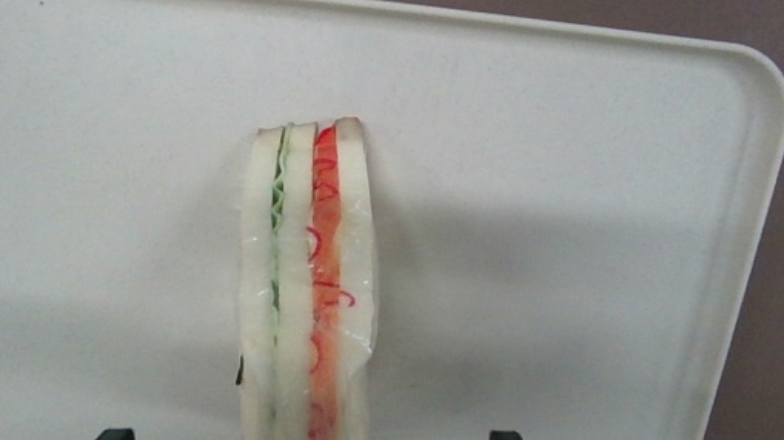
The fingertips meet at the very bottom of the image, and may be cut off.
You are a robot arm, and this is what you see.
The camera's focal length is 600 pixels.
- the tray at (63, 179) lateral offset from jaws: left: 5 in
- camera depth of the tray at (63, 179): 10 in
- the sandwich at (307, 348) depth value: 8 in
